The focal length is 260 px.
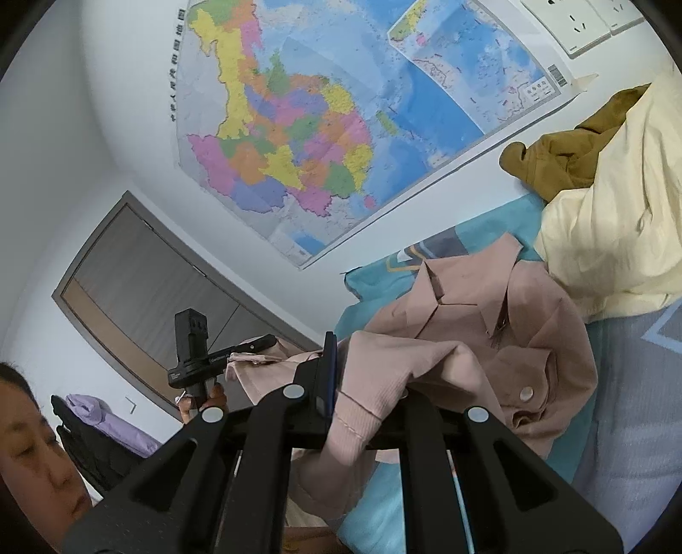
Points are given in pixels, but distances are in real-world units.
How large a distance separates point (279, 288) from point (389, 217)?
0.928 metres

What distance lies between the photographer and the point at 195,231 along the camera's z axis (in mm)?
1396

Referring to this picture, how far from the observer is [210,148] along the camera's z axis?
62.9 centimetres

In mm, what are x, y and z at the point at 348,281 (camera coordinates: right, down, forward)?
(26, 19, 809)

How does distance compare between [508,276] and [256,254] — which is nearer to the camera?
[508,276]

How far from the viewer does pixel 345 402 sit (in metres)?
0.075

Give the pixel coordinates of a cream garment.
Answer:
[610, 230]

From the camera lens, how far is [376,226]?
0.572m

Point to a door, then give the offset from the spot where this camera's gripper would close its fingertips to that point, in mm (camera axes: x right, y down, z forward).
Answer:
(141,290), offset (-1330, 63, 1264)

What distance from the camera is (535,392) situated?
0.162 meters

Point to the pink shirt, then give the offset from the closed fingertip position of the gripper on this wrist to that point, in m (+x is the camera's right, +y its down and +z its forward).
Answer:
(490, 341), offset (0.178, 0.042, 0.138)

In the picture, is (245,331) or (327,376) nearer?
(327,376)

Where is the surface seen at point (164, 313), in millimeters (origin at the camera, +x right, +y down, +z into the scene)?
(-1144, 250, 1432)

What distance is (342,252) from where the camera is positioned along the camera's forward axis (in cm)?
73.4

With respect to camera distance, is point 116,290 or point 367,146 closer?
point 367,146

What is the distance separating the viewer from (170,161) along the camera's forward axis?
83.0 cm

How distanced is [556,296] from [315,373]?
20.3 cm

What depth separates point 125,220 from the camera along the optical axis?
141.7 cm

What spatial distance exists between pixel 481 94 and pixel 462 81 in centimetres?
3.0

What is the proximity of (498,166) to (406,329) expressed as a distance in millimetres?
303
